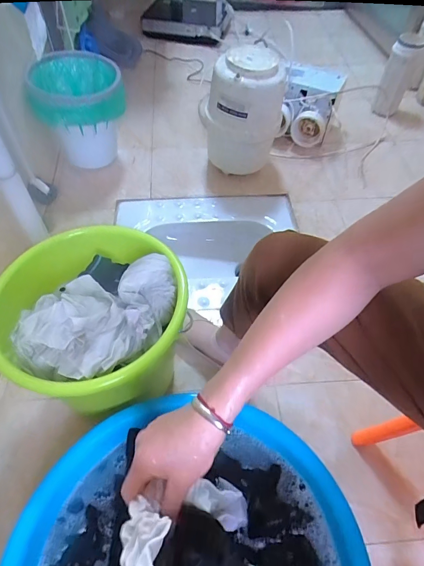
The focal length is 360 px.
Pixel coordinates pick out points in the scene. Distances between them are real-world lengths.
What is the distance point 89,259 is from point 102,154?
59.9 centimetres

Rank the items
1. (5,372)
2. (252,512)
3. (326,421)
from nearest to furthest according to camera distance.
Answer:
(5,372) → (252,512) → (326,421)

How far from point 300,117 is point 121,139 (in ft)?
2.089

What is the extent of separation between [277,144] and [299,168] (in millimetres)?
156

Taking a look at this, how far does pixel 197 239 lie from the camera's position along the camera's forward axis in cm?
117.0

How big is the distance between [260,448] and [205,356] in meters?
0.255

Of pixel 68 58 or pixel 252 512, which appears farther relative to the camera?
pixel 68 58

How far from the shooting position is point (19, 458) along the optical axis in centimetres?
73.5

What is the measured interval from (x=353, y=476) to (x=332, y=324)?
1.629 feet

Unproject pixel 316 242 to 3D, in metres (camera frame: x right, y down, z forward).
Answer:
(0.129, -0.050, 0.446)

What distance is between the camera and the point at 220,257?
1.205m

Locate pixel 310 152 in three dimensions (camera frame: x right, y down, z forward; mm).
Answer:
(359, -474, 1321)

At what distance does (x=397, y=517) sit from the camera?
0.670 m

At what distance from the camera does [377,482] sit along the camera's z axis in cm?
71.1

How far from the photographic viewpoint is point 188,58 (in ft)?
5.256

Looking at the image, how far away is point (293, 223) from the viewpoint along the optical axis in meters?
1.169

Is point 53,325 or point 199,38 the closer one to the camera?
point 53,325

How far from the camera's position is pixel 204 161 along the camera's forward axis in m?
1.268

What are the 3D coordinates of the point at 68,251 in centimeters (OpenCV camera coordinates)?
(-27.3, -6.0, 69.3)

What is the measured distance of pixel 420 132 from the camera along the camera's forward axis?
1.423 m

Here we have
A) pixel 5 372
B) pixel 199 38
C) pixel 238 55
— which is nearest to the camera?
pixel 5 372

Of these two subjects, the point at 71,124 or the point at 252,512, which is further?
the point at 71,124

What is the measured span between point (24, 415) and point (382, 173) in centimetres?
130.3
